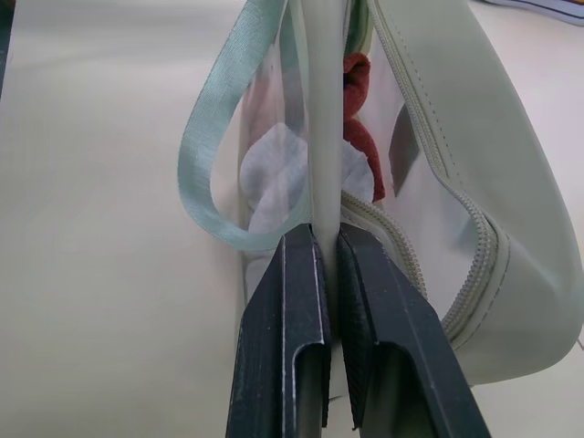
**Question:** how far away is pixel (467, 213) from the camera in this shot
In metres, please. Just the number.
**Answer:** 0.101

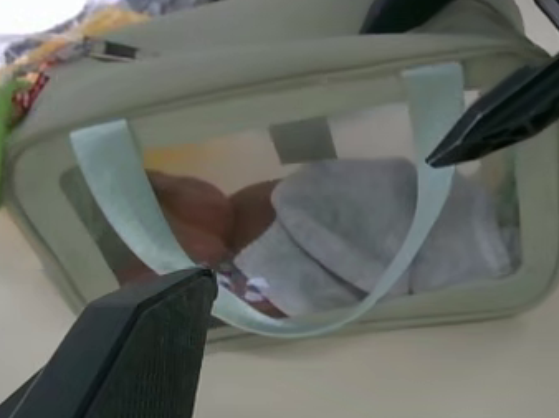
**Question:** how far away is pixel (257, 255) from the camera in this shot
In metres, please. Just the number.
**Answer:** 0.346

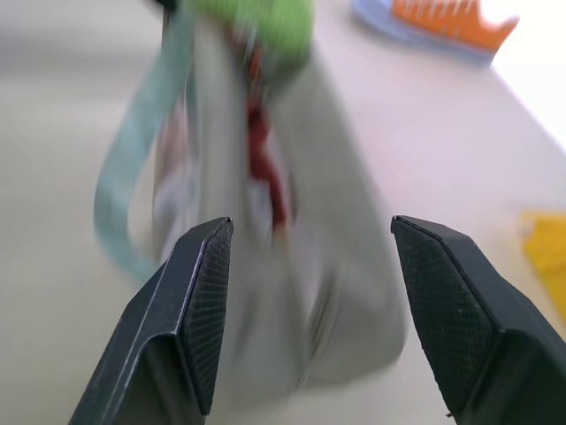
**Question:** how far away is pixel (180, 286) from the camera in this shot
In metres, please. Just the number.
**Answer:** 0.065

